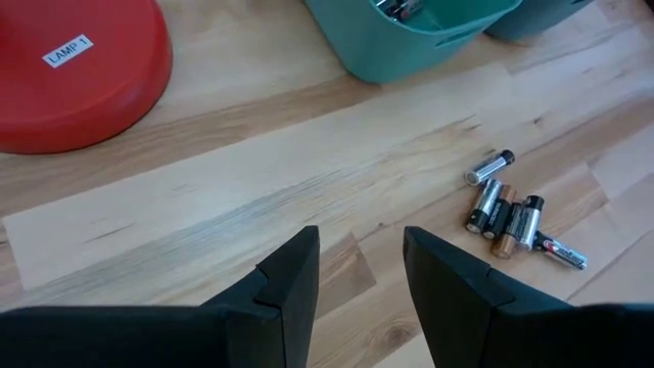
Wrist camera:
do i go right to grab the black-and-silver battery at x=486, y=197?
yep

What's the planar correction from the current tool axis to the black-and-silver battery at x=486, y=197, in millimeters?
116 mm right, then 43 mm down

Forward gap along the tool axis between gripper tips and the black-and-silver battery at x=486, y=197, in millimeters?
151 mm

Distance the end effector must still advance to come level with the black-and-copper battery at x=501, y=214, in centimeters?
14.5 cm

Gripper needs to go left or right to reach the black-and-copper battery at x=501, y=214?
right

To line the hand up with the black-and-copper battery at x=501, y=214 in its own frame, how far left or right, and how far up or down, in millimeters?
127 mm right, then 55 mm down

